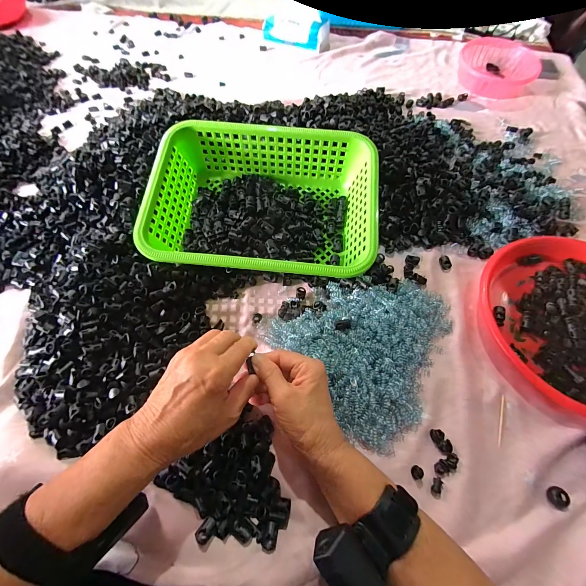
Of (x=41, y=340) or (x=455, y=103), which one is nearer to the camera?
(x=41, y=340)

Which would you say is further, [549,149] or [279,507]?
[549,149]

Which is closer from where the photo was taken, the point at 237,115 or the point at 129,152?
the point at 129,152

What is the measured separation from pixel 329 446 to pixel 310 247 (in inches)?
10.47

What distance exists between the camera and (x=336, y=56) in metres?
0.751

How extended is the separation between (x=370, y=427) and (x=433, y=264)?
25.7cm

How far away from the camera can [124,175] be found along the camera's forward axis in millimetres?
444

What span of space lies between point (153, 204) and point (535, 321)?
529 mm

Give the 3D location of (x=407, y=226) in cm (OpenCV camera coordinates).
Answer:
(18.2, -10.5, 45.2)

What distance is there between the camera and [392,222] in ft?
1.457

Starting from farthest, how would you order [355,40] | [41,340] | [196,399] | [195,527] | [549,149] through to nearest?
[355,40], [549,149], [41,340], [195,527], [196,399]

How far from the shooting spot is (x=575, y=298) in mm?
371

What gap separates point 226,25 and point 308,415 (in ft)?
3.552

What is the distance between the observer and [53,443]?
0.304 meters

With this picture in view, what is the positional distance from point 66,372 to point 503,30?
4.173 feet

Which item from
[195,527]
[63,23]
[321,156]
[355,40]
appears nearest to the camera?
[195,527]

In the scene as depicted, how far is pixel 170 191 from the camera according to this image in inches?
15.83

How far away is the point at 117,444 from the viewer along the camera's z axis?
232mm

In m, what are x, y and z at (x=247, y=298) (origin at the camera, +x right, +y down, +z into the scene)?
(-0.066, 0.008, 0.414)

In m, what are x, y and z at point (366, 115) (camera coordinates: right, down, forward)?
(0.152, -0.364, 0.586)

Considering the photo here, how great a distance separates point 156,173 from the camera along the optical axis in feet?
1.249

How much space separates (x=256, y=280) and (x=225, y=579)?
32.5cm

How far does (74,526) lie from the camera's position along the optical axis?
20.3 centimetres
